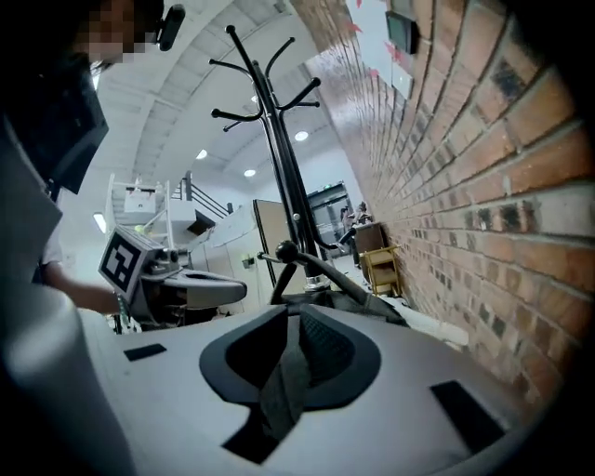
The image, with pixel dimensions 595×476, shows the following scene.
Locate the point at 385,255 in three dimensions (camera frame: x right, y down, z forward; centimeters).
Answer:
(91.5, 18.0, 127.8)

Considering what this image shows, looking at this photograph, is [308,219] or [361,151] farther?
[361,151]

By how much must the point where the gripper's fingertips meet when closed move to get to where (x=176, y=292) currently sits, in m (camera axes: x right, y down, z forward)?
(-0.129, 0.010, 0.020)

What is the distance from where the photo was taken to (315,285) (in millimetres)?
240

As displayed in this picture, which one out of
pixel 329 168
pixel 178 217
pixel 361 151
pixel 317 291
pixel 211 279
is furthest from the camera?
pixel 329 168

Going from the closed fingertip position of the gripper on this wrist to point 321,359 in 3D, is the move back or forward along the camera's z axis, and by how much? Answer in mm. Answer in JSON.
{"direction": "back", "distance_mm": 30}

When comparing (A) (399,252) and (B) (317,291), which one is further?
(A) (399,252)

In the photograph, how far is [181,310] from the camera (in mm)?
129

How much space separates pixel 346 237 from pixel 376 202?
1.926 meters

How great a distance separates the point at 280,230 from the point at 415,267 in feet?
5.404

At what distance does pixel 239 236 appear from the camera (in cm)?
200.0

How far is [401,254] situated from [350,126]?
1.528 m

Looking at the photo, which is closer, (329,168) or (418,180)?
(418,180)

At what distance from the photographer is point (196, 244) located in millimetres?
2873

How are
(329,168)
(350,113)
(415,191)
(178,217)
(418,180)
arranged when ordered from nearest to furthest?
(418,180), (415,191), (350,113), (178,217), (329,168)

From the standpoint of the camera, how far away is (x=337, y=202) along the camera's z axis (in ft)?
16.035

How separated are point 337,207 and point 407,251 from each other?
4.257 metres

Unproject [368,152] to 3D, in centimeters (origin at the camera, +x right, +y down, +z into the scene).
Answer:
(70.3, -80.9, 113.7)

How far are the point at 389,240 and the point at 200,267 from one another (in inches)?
144.21

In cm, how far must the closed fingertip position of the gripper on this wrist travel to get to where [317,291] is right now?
14.3

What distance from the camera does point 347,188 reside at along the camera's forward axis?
15.213 feet

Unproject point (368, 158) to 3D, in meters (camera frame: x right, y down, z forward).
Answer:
(0.759, -0.816, 1.244)

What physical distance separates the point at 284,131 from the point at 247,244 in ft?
5.925

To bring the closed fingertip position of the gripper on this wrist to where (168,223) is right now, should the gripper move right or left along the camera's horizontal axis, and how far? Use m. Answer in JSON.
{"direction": "left", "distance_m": 1.169}

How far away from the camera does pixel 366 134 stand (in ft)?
2.981

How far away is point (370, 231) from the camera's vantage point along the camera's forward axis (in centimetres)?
184.3

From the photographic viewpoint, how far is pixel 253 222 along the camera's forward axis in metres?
1.816
